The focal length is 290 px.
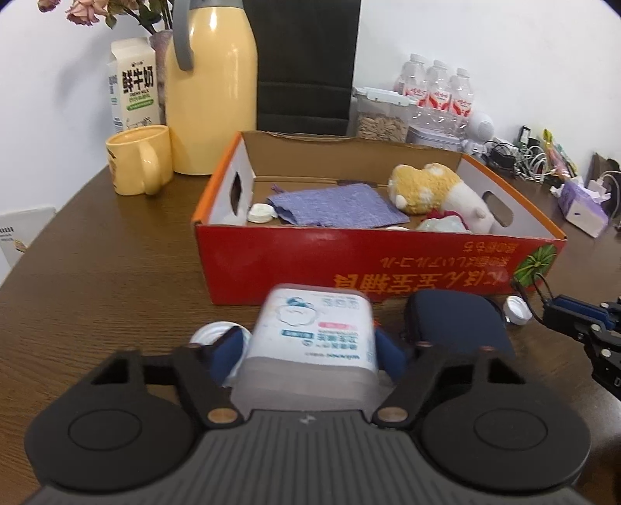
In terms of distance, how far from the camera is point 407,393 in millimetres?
68

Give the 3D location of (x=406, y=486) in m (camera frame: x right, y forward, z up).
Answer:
(0.017, 0.037, -0.040)

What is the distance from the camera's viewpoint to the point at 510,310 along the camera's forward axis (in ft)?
0.684

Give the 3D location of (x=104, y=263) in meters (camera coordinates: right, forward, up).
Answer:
(-0.198, 0.231, -0.004)

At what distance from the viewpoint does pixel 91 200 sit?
1.073 ft

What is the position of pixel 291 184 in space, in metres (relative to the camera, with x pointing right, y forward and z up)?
(-0.023, 0.374, 0.099)

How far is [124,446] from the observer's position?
0.041 meters

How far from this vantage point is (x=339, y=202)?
331mm

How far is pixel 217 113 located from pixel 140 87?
181 millimetres

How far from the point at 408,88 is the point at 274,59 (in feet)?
0.960

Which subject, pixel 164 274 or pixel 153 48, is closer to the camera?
pixel 164 274

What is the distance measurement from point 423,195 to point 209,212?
24.1 cm

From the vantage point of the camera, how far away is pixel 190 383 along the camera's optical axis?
7.1 centimetres

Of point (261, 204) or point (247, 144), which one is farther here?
point (247, 144)

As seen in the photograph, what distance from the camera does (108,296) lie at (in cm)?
20.0

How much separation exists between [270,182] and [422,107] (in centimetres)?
41.5

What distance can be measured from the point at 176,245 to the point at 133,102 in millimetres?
313

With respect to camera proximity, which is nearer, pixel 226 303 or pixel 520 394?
pixel 520 394

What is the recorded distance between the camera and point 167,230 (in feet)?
0.913

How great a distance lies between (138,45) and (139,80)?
7.2 cm

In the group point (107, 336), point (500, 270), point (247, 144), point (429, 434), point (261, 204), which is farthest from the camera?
point (247, 144)

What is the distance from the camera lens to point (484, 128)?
563 mm

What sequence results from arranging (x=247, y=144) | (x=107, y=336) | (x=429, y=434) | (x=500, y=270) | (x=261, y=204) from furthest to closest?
(x=247, y=144) → (x=261, y=204) → (x=500, y=270) → (x=107, y=336) → (x=429, y=434)
